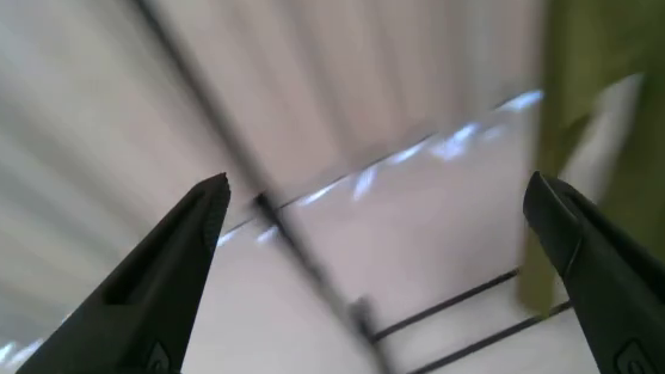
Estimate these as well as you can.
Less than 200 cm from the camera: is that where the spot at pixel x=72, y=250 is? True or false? true
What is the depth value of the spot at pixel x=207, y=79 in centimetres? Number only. 112
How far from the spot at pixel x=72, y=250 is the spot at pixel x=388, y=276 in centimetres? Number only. 100
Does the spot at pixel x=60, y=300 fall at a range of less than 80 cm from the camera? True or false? false
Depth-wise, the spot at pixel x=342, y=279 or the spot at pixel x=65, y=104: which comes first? spot at pixel x=65, y=104
